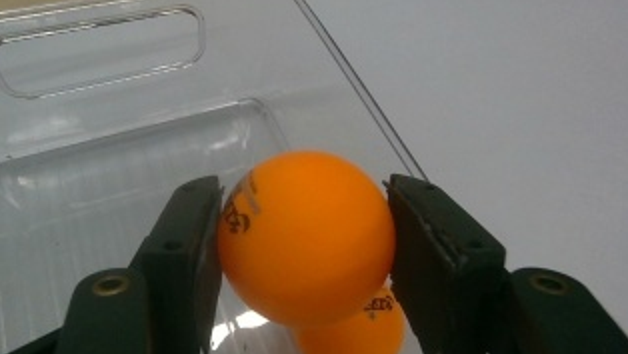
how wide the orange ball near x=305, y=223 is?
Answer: 0.034 meters
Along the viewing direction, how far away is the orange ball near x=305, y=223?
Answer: 0.074 meters
